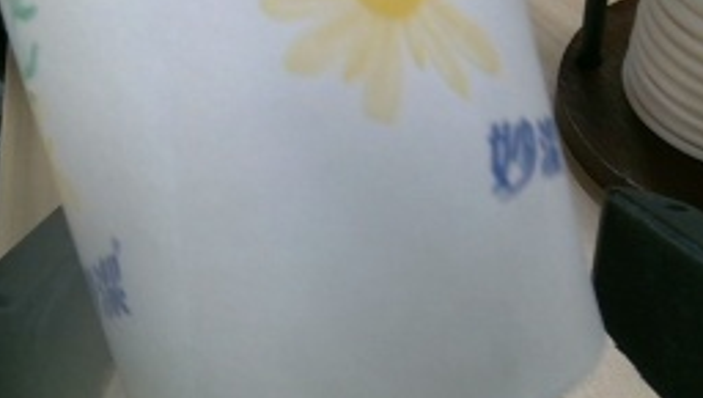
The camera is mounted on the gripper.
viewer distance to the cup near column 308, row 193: 6.6 cm
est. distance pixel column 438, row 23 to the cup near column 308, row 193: 2.4 cm
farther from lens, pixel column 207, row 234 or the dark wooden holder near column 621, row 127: the dark wooden holder near column 621, row 127
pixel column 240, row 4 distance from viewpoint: 6.2 cm
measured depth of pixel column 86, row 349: 7.4 cm
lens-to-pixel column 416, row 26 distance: 6.7 cm
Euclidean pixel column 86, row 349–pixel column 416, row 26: 5.7 cm
